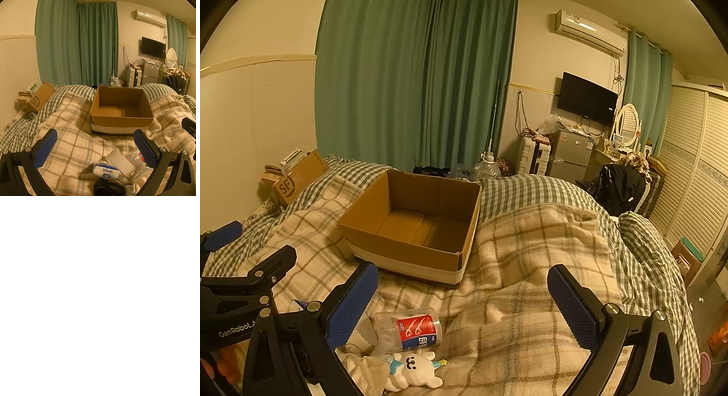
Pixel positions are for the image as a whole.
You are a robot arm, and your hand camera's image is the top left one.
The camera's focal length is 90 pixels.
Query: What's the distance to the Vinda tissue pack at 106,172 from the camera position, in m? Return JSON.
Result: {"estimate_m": 0.134}
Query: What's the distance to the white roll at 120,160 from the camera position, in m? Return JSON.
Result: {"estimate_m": 0.171}
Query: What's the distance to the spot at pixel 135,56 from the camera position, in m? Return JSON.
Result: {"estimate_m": 1.992}
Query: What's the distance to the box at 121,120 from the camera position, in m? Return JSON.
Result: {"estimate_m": 0.274}
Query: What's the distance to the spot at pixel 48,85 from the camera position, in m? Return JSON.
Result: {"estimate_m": 0.517}
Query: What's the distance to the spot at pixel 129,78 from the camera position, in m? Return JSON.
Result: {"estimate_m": 1.864}
